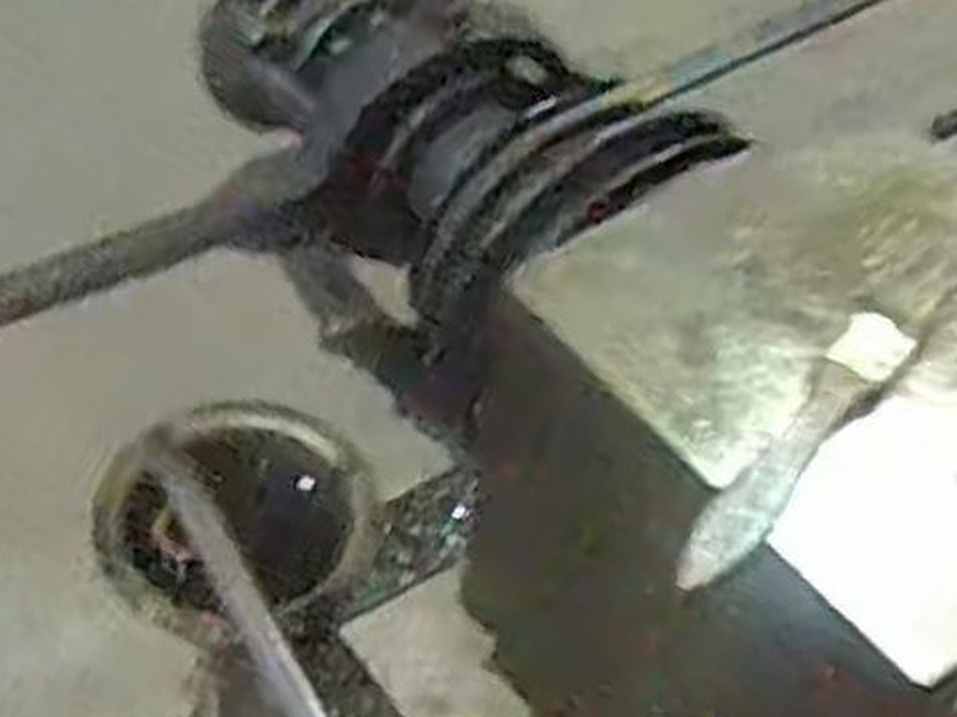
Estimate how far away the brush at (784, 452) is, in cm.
40.5
